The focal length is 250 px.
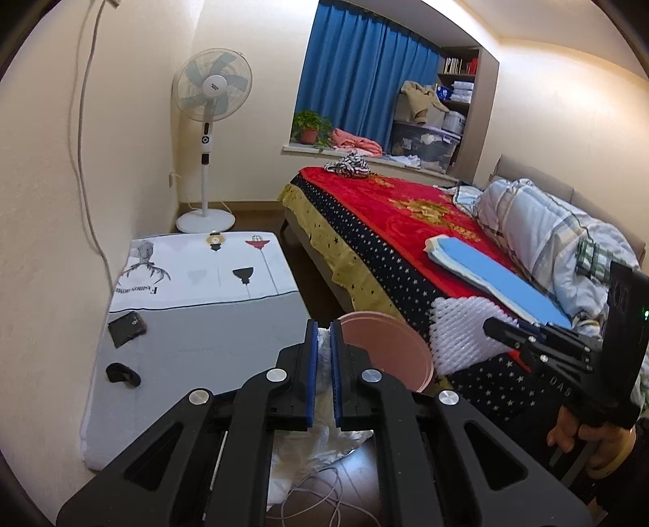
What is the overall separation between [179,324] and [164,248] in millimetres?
310

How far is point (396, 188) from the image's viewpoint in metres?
1.253

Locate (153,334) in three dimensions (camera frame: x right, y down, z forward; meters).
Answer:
(-0.340, 0.139, 0.397)

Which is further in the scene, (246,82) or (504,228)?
(246,82)

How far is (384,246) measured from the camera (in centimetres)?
67.2

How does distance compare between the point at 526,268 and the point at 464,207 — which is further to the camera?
the point at 464,207

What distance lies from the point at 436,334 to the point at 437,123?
2.759m

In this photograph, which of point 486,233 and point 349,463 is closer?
point 349,463

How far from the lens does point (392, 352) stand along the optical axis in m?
0.609

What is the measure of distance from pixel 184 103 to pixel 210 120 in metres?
0.202

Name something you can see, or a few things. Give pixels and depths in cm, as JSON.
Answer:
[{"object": "pink bin", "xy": [385, 349], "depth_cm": 61.9}, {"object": "bed", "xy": [406, 227], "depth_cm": 74.1}, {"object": "dark wallet", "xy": [127, 327], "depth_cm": 37.5}, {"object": "low table", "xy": [211, 324], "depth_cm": 46.0}, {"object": "crumpled white plastic bag", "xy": [321, 446], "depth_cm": 10.6}, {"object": "standing fan", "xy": [209, 122], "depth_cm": 113.9}]

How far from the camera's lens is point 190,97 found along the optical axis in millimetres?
934

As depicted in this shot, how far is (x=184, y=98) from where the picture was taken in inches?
36.50

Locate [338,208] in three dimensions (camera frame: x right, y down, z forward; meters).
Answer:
(0.047, -0.206, 0.895)

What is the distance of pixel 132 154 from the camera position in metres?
0.545

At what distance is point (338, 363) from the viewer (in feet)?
0.295

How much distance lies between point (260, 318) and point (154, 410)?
0.951 feet

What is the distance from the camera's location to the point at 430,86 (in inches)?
85.14
